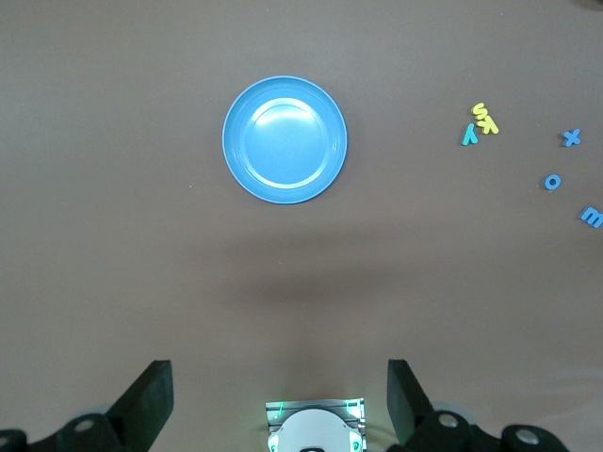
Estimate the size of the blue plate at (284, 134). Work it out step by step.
Real span ≈ 19.7 cm
Edges: (284, 76), (284, 202)
Apparent span = 202 - 76 = 126 px
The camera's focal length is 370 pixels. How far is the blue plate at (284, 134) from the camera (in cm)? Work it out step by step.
Depth = focal length · real span / apparent span = 370 · 19.7 / 126 = 57.8 cm
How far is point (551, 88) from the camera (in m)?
0.570
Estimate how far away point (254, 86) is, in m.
0.561
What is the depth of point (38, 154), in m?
0.612
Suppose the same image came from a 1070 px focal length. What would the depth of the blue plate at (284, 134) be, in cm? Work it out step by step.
Depth = focal length · real span / apparent span = 1070 · 19.7 / 126 = 167.3 cm
